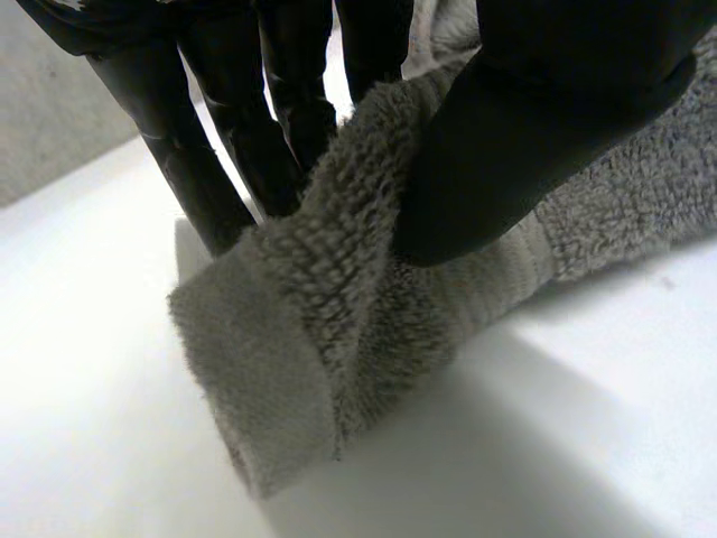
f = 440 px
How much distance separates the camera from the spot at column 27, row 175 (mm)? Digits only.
527
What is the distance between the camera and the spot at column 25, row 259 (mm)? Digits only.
374
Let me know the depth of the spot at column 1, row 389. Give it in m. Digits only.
0.266
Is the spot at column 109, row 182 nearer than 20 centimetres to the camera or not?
no
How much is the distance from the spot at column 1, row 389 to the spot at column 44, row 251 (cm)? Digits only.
15.2
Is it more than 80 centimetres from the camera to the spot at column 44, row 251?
no
